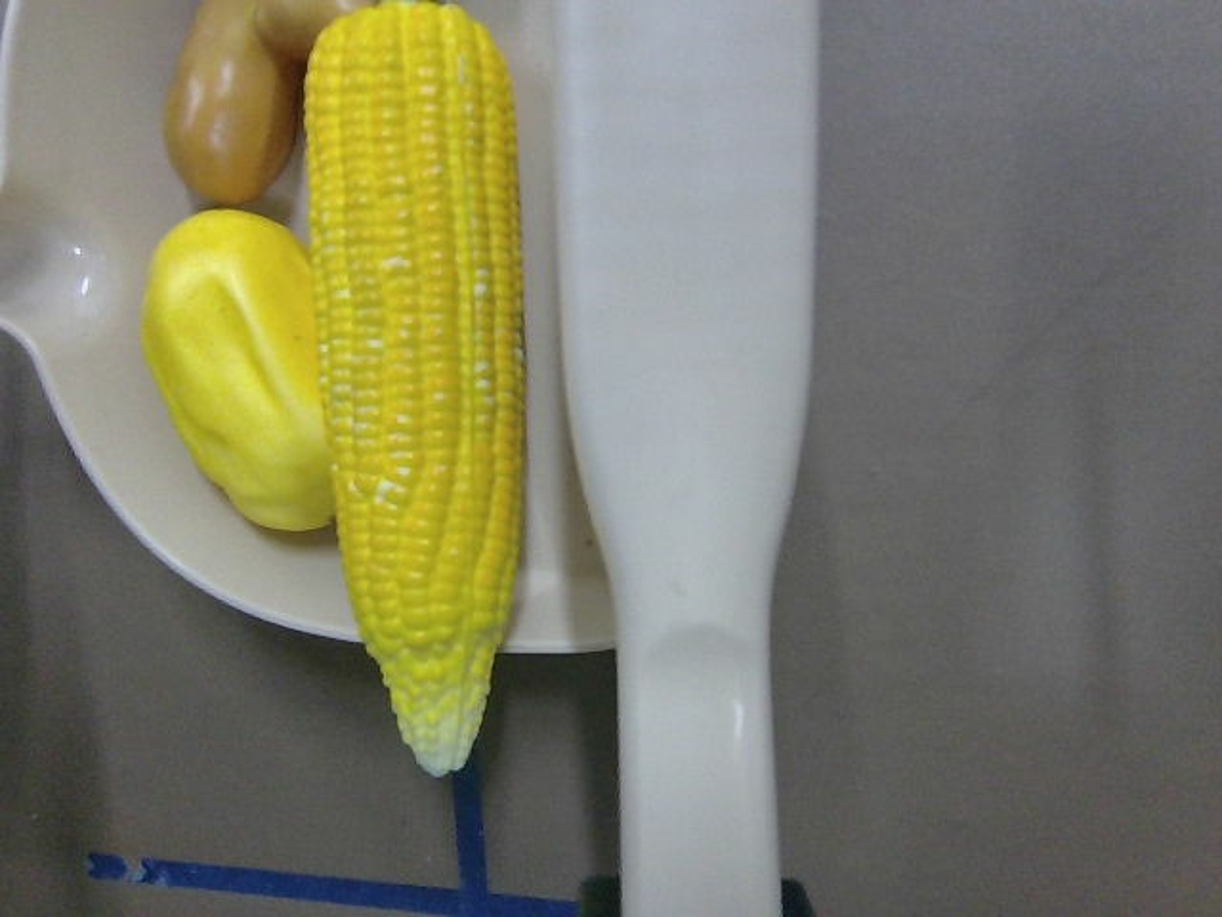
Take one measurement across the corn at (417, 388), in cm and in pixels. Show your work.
Real size ≈ 5.1 cm
Edge pixels: (323, 392), (523, 384)
Apparent size = √((523 - 323)² + (392 - 384)²) = 200 px
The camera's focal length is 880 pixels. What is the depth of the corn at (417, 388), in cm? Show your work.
Distance from the camera = focal length · real size / apparent size = 880 · 5.1 / 200 = 22.4 cm
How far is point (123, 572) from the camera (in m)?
0.313
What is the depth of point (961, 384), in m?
0.241
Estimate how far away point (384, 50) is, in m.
0.214
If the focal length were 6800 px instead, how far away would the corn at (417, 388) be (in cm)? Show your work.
Distance from the camera = focal length · real size / apparent size = 6800 · 5.1 / 200 = 173.4 cm
